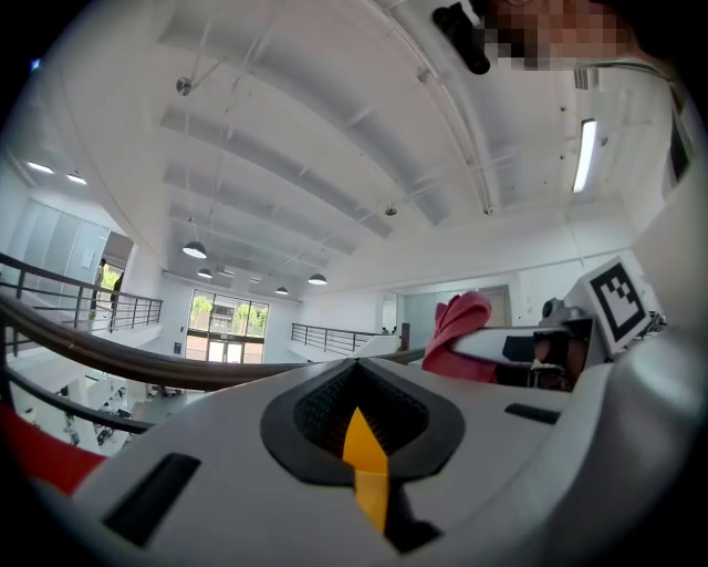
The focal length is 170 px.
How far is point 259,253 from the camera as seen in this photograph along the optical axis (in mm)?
4640

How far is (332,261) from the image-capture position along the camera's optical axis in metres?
5.532

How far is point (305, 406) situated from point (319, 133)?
2.863 metres

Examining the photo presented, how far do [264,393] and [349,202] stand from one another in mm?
3614

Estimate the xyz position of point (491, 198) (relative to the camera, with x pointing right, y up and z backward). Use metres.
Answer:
(2.545, 1.480, -2.397)

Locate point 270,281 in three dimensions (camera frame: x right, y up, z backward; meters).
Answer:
(-3.147, -0.123, -5.877)

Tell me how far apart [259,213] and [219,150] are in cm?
154.9

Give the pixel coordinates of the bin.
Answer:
[365,465]

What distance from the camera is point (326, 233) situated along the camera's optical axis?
4177 mm

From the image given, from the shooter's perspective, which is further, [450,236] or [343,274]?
[343,274]

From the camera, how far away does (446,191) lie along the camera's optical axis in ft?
9.011

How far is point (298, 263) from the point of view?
5.213 meters

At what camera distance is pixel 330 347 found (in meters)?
5.019

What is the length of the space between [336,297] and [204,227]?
14.103 ft

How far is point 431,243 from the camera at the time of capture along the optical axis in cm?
364.1

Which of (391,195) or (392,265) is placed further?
(392,265)

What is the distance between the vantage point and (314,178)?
270.5 centimetres

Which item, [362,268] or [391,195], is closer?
[391,195]
